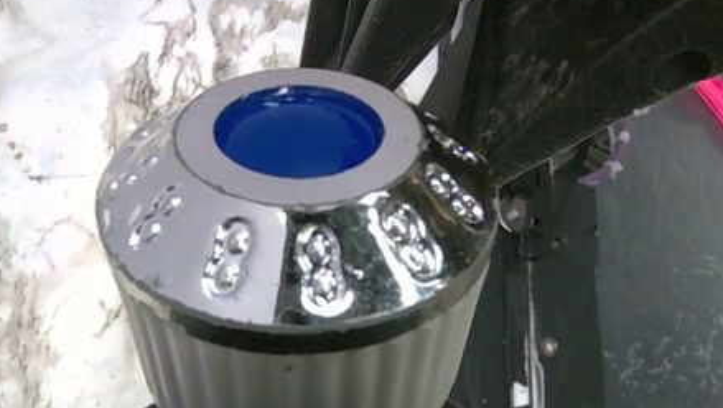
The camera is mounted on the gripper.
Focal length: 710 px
Query: How far apart are point <78, 283> and the tap at <297, 285> in real space, point to point?
A: 204 mm B: 362 mm
Result: B
Query: At what distance from the camera does the tap at <297, 285> appear?
A: 88 mm B: 133 mm C: 58 mm
Result: C
Query: What's the range from the camera to point <494, 375>?
A: 1226 mm B: 756 mm C: 466 mm
Result: C
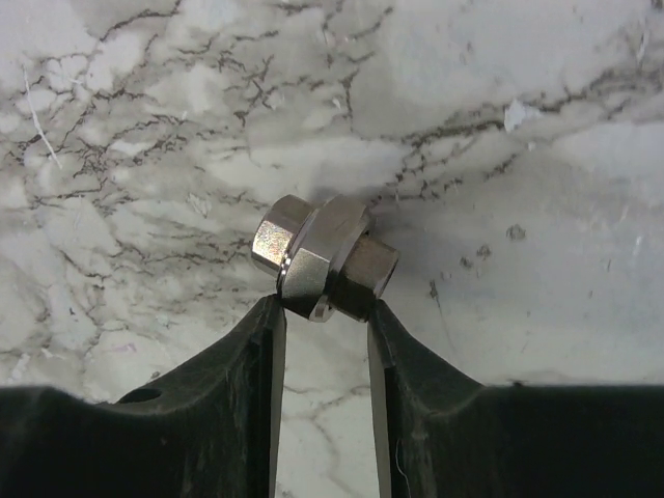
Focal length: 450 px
Query: How far apart are point <332, 135> and the small metal nut-like fitting at <324, 255> in real space, point to point?
A: 26 mm B: 47 mm
Result: B
Query: At what distance from the camera does the small metal nut-like fitting at <324, 255> appear?
A: 129 mm B: 184 mm C: 91 mm D: 64 mm
Result: A
Query: What's the range from the camera to point <340, 349>?
A: 61 mm B: 188 mm C: 107 mm
Result: B
